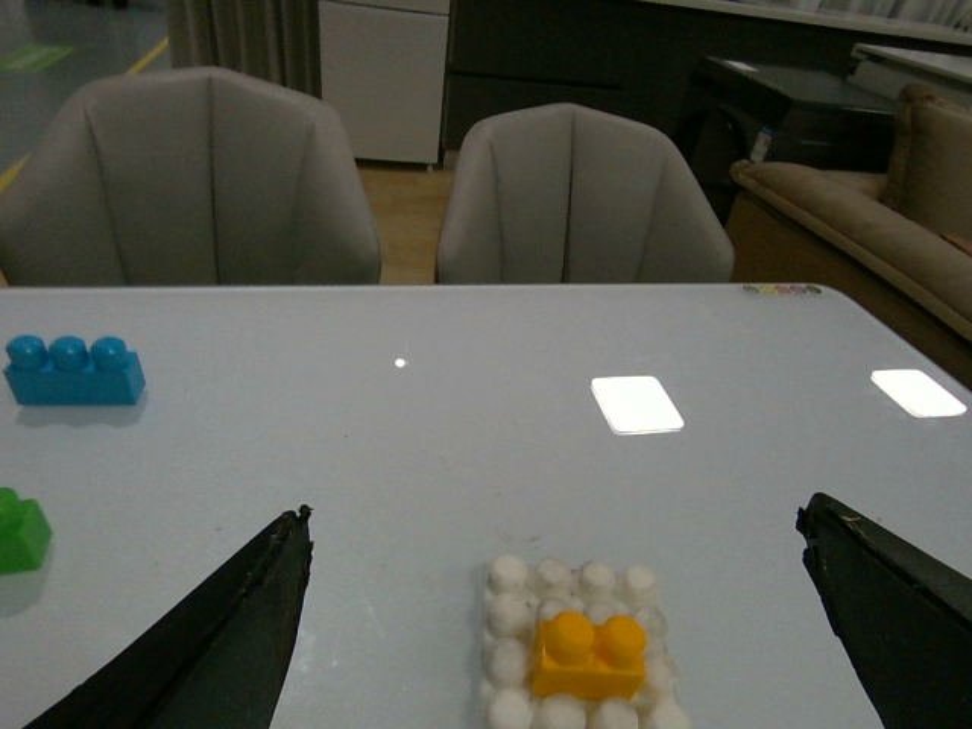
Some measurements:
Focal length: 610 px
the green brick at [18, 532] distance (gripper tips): 17 inches.
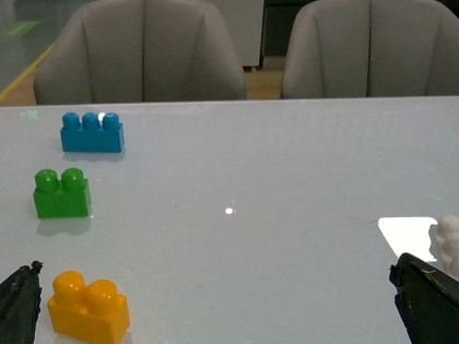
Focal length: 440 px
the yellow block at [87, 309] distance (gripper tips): 12 inches.
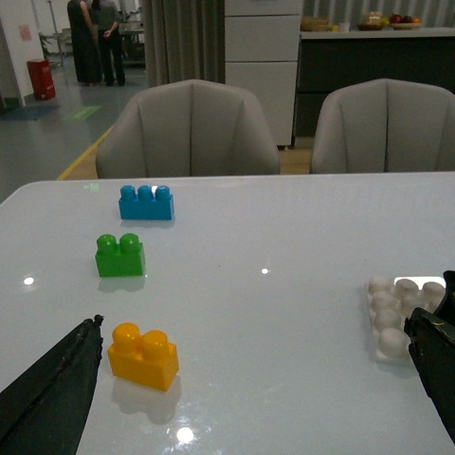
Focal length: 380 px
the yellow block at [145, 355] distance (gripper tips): 11 inches.
